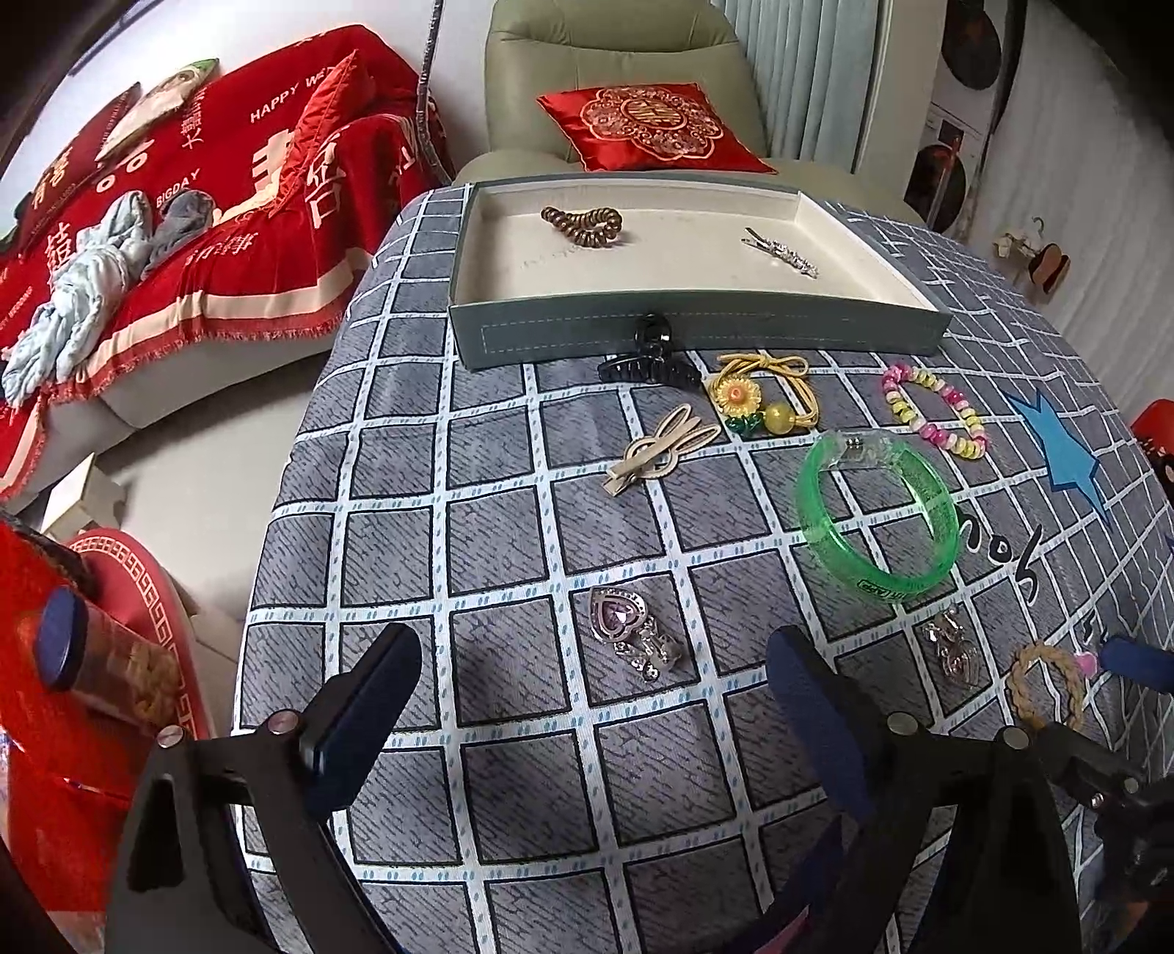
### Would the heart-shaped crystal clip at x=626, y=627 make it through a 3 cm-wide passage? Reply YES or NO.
YES.

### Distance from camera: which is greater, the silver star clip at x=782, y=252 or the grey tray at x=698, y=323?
The silver star clip lies farther out.

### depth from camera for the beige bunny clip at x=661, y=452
Roughly 17.3 cm.

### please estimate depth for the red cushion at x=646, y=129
Maybe 69.0 cm.

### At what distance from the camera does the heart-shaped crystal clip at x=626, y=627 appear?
Approximately 13.5 cm.

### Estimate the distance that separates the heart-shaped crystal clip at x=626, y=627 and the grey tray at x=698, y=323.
It comes to 14.1 cm.

